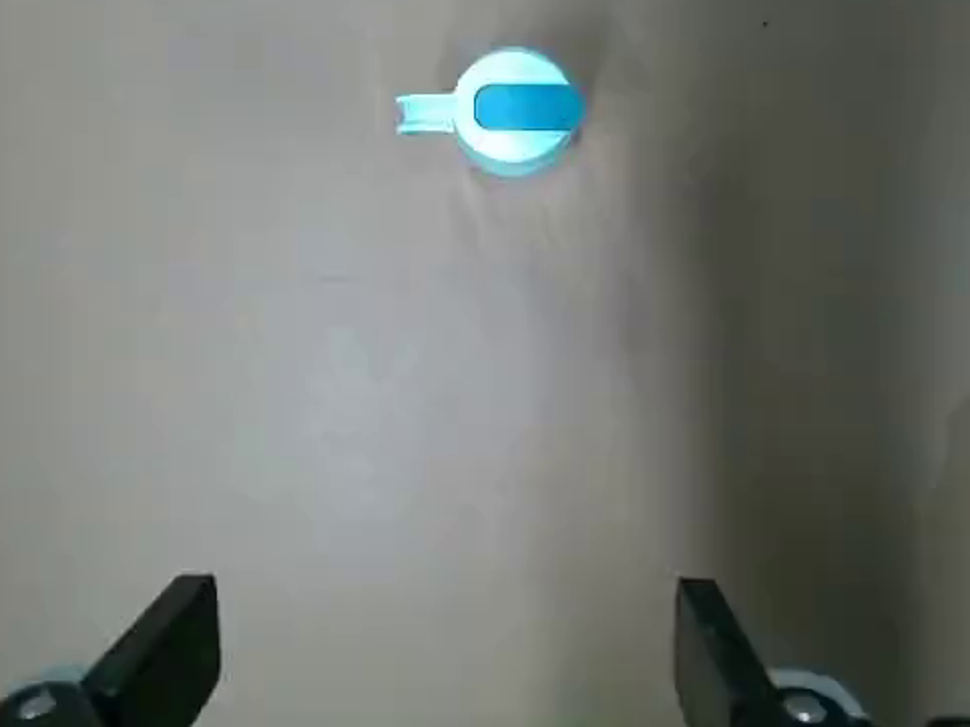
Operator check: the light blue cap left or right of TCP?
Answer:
Right
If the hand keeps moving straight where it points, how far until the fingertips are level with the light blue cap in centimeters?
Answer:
24.6 centimetres
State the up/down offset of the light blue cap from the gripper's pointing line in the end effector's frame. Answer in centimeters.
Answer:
13.2 centimetres up
